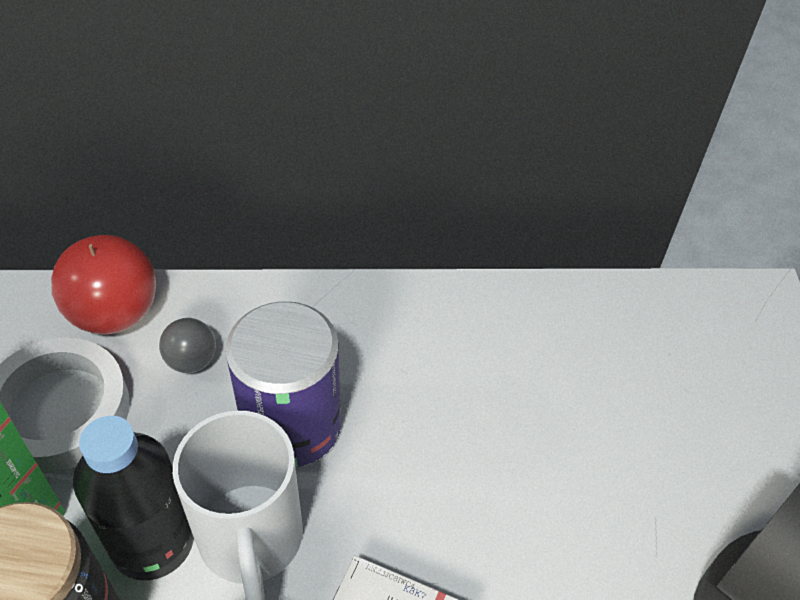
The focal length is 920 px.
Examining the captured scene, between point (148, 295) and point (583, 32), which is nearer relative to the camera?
point (148, 295)

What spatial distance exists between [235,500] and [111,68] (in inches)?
19.55

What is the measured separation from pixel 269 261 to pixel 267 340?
0.572 m

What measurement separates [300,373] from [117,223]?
599 millimetres

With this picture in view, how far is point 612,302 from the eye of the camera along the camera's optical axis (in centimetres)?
77.2

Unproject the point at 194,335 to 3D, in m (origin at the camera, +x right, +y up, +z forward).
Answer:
(-0.154, -0.027, 0.688)

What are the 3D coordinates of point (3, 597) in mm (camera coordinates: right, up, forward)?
(-197, -148, 455)

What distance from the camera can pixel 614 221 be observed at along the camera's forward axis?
1.124 meters

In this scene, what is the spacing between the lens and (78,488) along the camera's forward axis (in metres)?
0.541

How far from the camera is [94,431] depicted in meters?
0.522

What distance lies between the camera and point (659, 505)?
0.659 metres

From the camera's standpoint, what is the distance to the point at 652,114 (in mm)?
991

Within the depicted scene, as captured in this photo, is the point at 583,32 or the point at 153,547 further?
the point at 583,32

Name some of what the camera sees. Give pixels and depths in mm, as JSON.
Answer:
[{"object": "mug", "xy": [239, 481], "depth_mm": 645}, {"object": "bottle", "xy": [131, 499], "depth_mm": 534}]

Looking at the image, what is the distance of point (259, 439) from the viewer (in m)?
0.598

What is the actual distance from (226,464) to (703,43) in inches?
25.01

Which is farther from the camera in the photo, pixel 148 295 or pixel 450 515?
pixel 148 295

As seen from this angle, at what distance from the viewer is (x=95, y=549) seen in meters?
0.625
